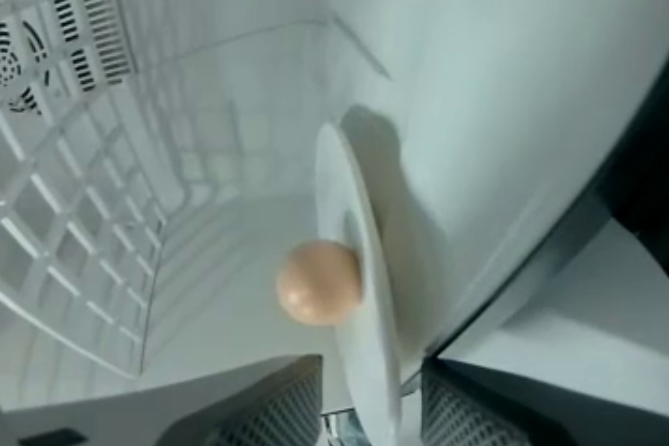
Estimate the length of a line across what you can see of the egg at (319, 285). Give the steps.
True span ≈ 3.9 cm
Opposite edges: (319, 240), (319, 325)
Span in pixels = 325 − 240 = 85 px
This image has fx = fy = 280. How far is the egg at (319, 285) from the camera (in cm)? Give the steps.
Depth = focal length × true span ÷ span in pixels = 280 × 3.9 ÷ 85 = 12.8 cm
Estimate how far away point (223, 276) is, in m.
0.215
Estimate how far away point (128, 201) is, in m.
0.179
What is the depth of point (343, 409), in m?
0.172
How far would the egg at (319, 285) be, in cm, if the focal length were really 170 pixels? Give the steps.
Depth = focal length × true span ÷ span in pixels = 170 × 3.9 ÷ 85 = 7.8 cm
